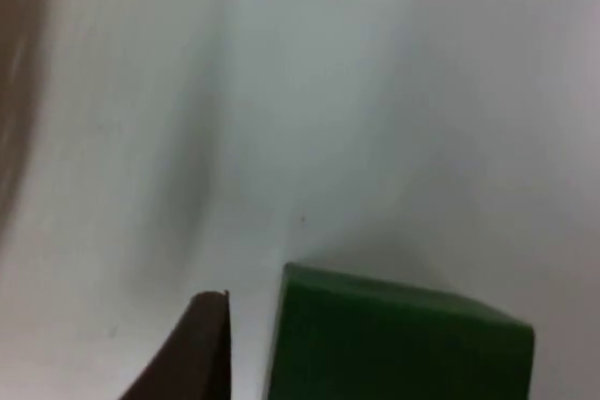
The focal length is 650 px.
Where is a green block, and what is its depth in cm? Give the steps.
Pixel: (356, 338)
Endpoints: (277, 332), (532, 360)
Apparent span = sqrt((532 - 277)^2 + (360 - 332)^2) = 257 px
Physical span: about 4.8 cm
Depth = focal length * physical span / apparent span = 650 * 4.8 / 257 = 12.1 cm
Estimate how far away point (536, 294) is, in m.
0.17
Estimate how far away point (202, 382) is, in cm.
8.5
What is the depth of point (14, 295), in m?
0.18
